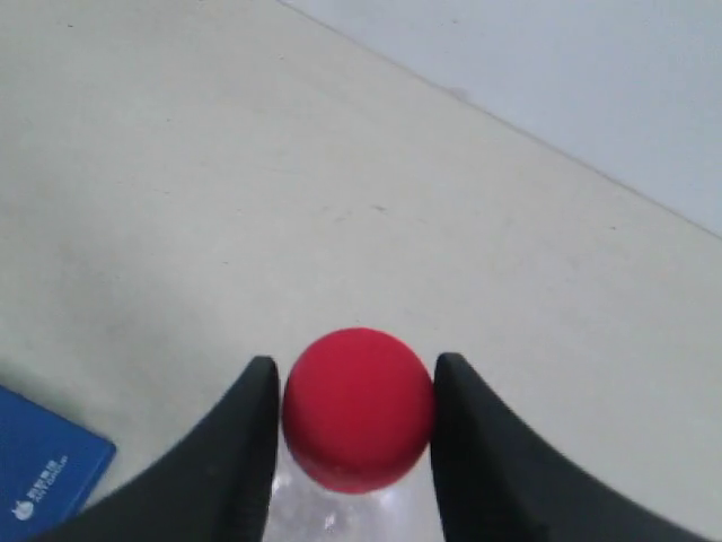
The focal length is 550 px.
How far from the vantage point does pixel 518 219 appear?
1.280 feet

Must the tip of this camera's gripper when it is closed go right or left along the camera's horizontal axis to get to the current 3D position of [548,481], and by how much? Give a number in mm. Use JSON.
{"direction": "right", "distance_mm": 25}

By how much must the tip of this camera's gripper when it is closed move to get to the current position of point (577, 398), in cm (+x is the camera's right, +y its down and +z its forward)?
(12.8, 5.7, 20.9)

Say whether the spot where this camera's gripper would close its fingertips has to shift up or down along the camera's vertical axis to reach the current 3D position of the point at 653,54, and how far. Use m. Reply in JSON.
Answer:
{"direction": "up", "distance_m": 0.135}

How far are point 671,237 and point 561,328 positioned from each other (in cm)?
10.4

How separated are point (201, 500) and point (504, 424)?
4.6 cm

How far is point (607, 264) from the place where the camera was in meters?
0.369

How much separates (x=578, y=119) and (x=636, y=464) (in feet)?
0.709

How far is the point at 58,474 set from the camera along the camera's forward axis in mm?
312

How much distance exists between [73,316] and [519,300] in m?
0.295

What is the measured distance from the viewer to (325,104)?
45.6cm

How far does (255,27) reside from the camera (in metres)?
0.507

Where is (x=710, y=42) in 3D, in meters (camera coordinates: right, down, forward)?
(0.173, -0.101, 0.276)

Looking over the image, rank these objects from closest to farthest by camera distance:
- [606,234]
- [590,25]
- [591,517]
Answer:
[591,517] < [590,25] < [606,234]

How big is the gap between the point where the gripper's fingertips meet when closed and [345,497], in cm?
21.8

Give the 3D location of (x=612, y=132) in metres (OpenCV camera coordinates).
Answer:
(0.165, -0.074, 0.365)

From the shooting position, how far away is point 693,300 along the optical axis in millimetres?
353

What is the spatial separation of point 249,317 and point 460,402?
28.7cm

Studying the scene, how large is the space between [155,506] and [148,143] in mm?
421

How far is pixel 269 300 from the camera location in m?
0.371

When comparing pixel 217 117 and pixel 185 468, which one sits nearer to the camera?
pixel 185 468

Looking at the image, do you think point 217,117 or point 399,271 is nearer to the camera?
point 399,271

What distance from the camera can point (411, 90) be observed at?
456mm

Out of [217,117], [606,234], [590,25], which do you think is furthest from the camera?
[217,117]

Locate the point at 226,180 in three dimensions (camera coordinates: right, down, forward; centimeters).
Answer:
(-10.1, -5.1, 42.4)

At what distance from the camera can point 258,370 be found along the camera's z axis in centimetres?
10.8
